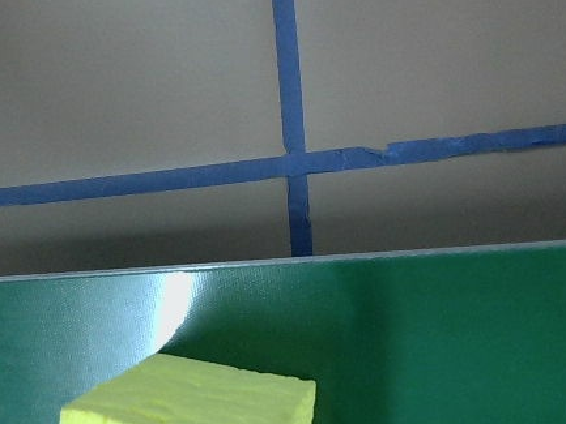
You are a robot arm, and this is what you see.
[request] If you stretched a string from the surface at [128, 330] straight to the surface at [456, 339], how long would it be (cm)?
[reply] 11.7 centimetres
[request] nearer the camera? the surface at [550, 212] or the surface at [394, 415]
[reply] The surface at [394, 415]
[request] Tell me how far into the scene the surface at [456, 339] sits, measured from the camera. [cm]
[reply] 19.2 centimetres
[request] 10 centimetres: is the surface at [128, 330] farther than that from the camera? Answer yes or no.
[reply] Yes
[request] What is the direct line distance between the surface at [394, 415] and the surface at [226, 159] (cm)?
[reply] 14.6 centimetres
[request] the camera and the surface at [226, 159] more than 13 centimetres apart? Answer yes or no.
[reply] Yes
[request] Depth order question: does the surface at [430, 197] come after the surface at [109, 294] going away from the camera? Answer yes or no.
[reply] Yes
